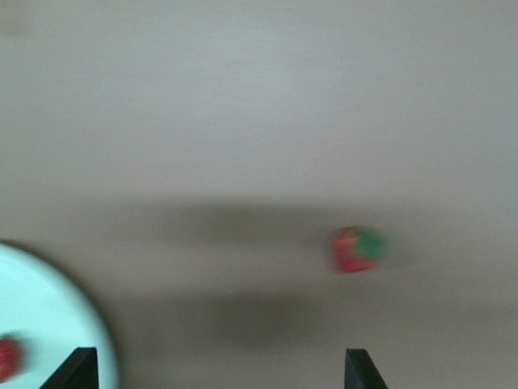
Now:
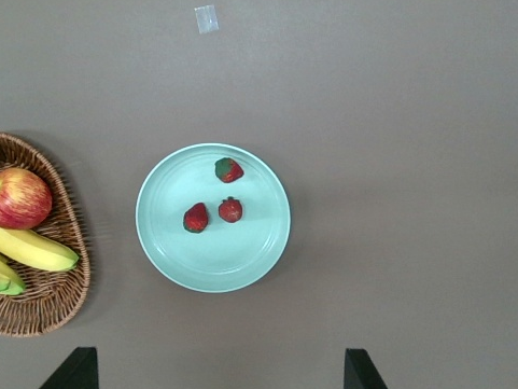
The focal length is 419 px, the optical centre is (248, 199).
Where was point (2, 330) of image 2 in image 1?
out of view
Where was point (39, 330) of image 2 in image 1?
out of view
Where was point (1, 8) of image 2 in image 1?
out of view
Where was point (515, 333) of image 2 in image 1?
out of view
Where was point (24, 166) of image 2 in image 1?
out of view
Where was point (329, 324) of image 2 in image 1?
out of view
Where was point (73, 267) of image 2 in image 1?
out of view
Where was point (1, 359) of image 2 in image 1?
out of view
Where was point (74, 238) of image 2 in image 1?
out of view
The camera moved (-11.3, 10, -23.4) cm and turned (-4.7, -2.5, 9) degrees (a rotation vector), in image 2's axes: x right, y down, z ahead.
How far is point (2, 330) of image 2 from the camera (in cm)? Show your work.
Same point in image 1: out of view, so can't triangulate
Depth ≈ 56.6 cm
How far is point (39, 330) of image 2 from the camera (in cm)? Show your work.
Same point in image 1: out of view, so can't triangulate
Depth ≈ 56.5 cm
